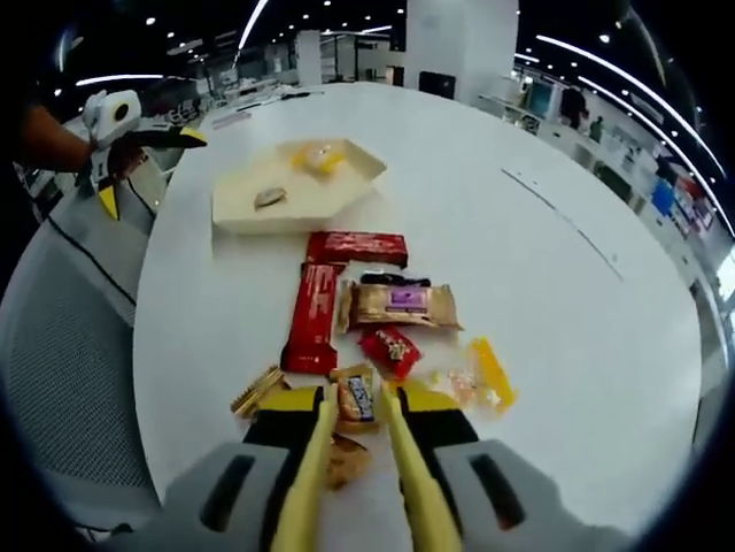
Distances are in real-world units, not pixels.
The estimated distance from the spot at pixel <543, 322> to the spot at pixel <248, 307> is 25.2 centimetres.
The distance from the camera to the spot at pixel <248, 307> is 17.7 centimetres.
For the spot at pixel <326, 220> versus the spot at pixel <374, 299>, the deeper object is the spot at pixel <326, 220>.
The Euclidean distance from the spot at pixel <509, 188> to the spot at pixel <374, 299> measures 31.7 centimetres.
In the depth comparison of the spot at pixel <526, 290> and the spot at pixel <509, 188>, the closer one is the spot at pixel <526, 290>.
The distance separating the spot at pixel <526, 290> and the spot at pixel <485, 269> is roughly 4.7 centimetres.
